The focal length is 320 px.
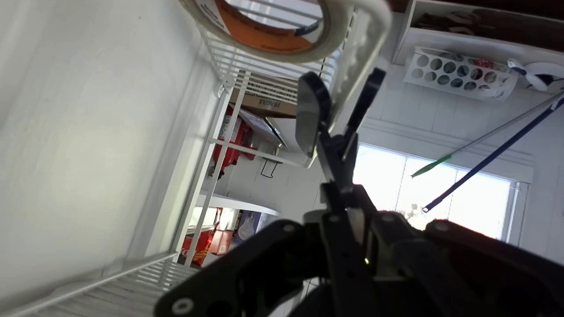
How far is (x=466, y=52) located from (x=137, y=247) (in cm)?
150.7

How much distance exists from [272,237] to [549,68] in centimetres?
164.0

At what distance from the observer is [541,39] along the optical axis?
133.7 cm

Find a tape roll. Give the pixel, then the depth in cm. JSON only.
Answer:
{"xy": [264, 40], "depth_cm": 19.8}

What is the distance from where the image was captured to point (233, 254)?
10.2 cm

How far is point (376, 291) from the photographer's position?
3.12 inches

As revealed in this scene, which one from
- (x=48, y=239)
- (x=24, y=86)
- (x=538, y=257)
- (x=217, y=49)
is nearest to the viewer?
(x=538, y=257)

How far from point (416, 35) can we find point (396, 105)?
0.324 metres

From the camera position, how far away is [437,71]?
1.390 meters

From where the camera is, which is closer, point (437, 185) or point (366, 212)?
point (366, 212)

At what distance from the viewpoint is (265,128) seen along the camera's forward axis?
3.730 ft

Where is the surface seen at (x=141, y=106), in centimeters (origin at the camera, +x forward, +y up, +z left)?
(22.0, 3.7, 9.7)

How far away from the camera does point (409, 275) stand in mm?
91

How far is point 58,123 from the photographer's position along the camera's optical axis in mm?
155

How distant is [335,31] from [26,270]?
0.197 m

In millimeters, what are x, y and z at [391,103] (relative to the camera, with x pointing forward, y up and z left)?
(1546, 273, -514)

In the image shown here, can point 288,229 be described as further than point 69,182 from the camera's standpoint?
No

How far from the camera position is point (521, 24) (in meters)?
1.345
